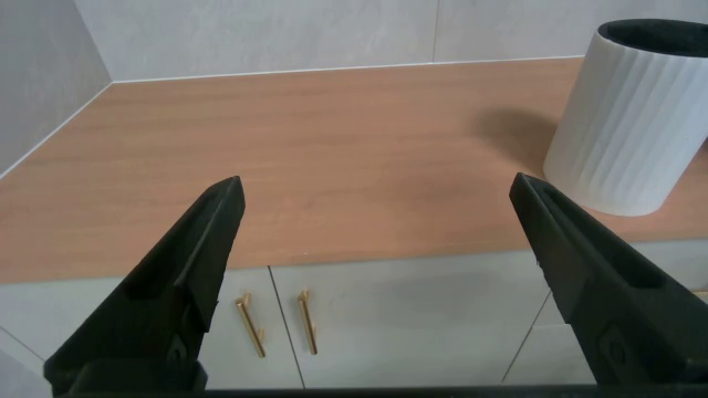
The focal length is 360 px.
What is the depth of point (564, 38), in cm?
88.5
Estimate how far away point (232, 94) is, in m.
0.786
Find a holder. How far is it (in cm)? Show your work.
Pixel: (631, 122)
Edges: (601, 211), (675, 21)
Apparent size = sqrt((675 - 601)^2 + (211 - 21)^2) = 204 px
Physical size: about 23.8 cm
Distance = focal length * physical size / apparent size = 360 * 23.8 / 204 = 42.0 cm
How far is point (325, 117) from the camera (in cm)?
68.8
